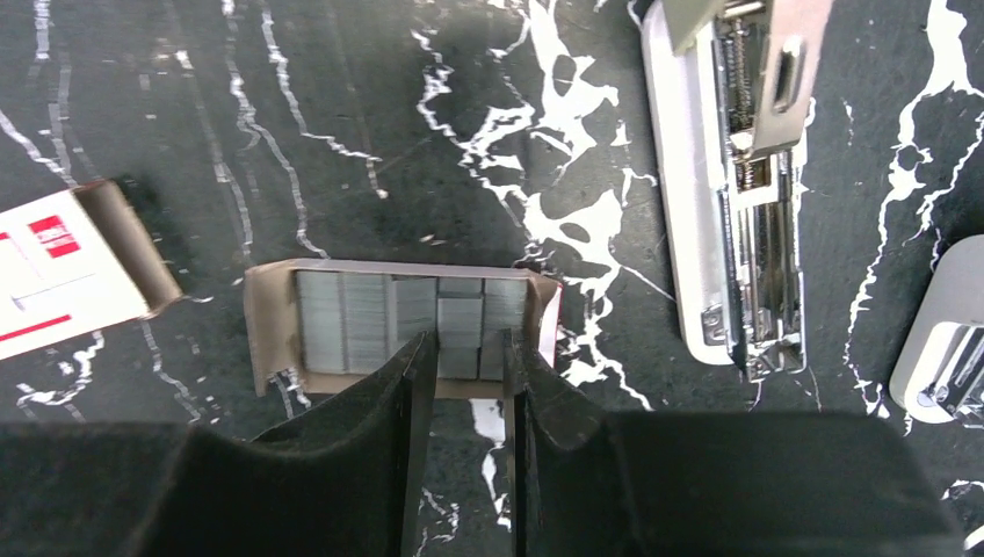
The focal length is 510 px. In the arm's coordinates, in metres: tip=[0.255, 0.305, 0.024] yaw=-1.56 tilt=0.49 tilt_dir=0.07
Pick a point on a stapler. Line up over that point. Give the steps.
Stapler: at (729, 49)
Going straight down, the gripper lands at: (466, 338)
Offset right in the picture ≈ 0.055 m
Offset up in the picture ≈ 0.078 m
Picture right, in the arm's axes = (cos(yaw), sin(yaw)) = (cos(-1.56), sin(-1.56)) = (0.011, -1.000)
Picture up, in the arm's axes = (-sin(yaw), cos(yaw)) = (1.000, 0.011)
Move = offset right × picture right + offset up × picture up = 0.055 × (0.011, -1.000) + 0.078 × (1.000, 0.011) = (0.079, -0.054) m
Goal = tip + move = (0.255, 0.305) + (0.079, -0.054) = (0.334, 0.251) m
Distance to move = √(0.079² + (-0.054)²) = 0.096 m
Already lined up (within 0.02 m)? 0.096 ≥ 0.02, so no
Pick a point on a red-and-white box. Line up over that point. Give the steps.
Red-and-white box: at (87, 279)
Going straight down, the gripper lands at: (466, 338)
Offset right in the picture ≈ -0.101 m
Offset up in the picture ≈ 0.024 m
Picture right, in the arm's axes = (cos(yaw), sin(yaw)) = (cos(-1.56), sin(-1.56)) = (0.011, -1.000)
Picture up, in the arm's axes = (-sin(yaw), cos(yaw)) = (1.000, 0.011)
Move = offset right × picture right + offset up × picture up = -0.101 × (0.011, -1.000) + 0.024 × (1.000, 0.011) = (0.023, 0.101) m
Goal = tip + move = (0.255, 0.305) + (0.023, 0.101) = (0.278, 0.406) m
Distance to move = √(0.023² + 0.101²) = 0.104 m
Already lined up (within 0.02 m)? 0.104 ≥ 0.02, so no
